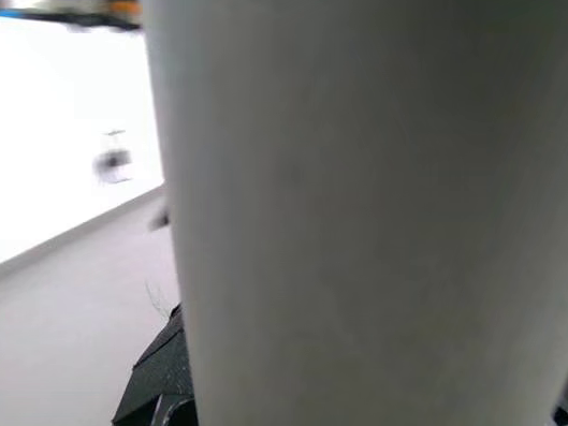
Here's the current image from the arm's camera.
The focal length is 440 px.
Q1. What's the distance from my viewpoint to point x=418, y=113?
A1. About 4.0cm.

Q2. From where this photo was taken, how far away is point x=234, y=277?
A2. About 5.1cm.

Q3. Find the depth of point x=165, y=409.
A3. About 6.2cm.

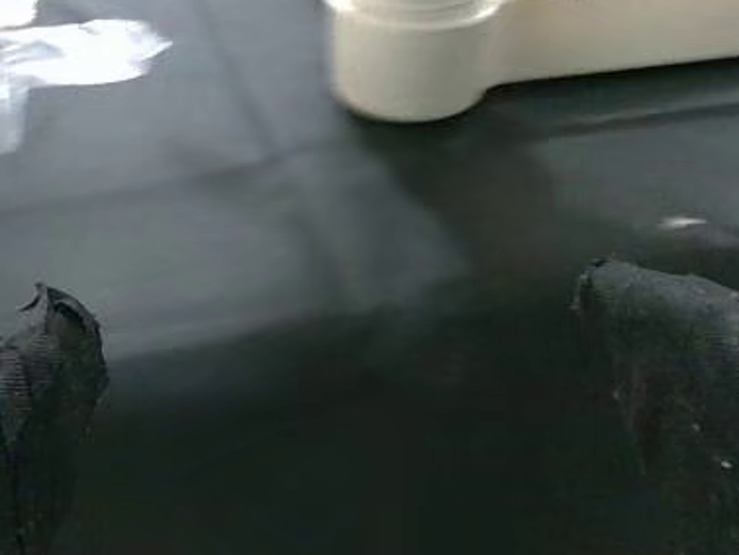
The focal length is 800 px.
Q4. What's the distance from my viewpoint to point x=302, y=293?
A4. About 21.0cm.

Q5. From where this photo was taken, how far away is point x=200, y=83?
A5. About 29.4cm.

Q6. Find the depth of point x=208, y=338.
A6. About 20.4cm.

